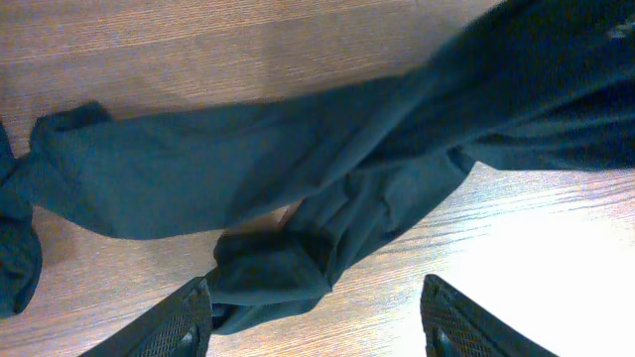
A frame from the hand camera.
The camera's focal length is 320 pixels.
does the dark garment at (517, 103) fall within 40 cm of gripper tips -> Yes
